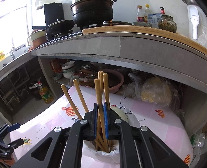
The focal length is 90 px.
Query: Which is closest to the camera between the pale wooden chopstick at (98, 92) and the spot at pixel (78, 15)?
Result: The pale wooden chopstick at (98, 92).
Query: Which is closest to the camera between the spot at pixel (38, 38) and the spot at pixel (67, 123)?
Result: The spot at pixel (67, 123).
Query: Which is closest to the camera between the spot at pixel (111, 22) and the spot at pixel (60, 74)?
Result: The spot at pixel (111, 22).
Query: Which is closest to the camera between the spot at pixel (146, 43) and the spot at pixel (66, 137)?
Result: The spot at pixel (66, 137).
